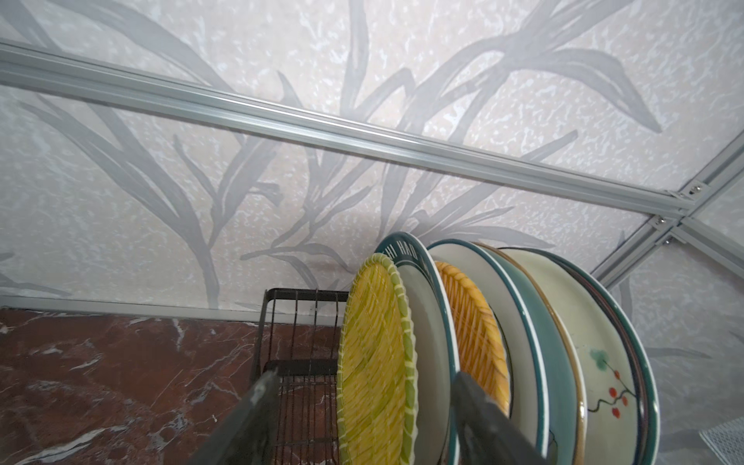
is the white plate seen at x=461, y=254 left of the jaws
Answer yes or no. No.
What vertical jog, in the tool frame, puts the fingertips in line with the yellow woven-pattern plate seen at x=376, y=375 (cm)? Down: 10.5 cm.
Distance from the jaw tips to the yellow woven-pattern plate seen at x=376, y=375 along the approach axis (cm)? Around 8.2 cm.
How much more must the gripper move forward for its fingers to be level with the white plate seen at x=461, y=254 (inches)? Around 5.1 in.
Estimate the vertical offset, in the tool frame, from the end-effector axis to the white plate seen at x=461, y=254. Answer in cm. Down: 2.6 cm.
